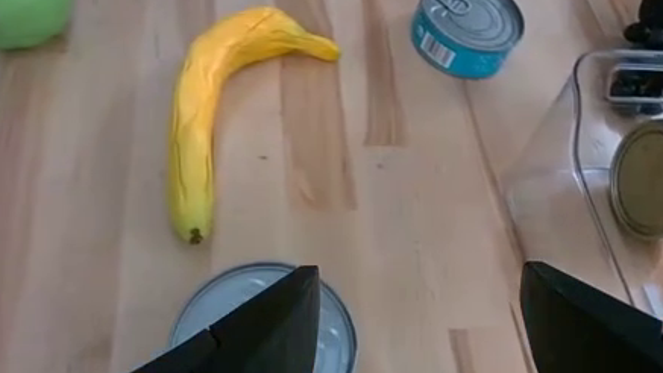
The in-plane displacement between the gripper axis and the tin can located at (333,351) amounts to 0.04 m to the left and 0.09 m down.
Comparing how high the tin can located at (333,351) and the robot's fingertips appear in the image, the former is lower.
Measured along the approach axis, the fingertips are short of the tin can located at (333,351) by 0.10 m.
